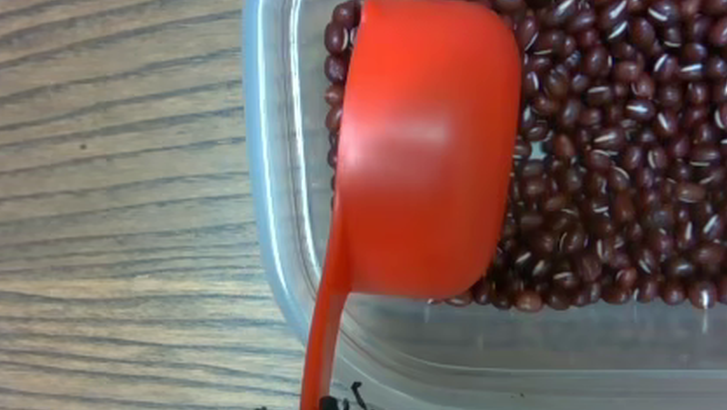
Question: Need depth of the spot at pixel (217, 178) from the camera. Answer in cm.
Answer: 18.2

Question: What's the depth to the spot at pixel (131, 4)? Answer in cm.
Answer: 18.3

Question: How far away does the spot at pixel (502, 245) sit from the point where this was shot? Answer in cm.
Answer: 14.8

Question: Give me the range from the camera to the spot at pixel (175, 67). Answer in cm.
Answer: 18.2

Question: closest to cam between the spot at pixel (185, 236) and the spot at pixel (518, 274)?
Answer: spot at pixel (518, 274)

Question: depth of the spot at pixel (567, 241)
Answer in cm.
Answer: 14.5

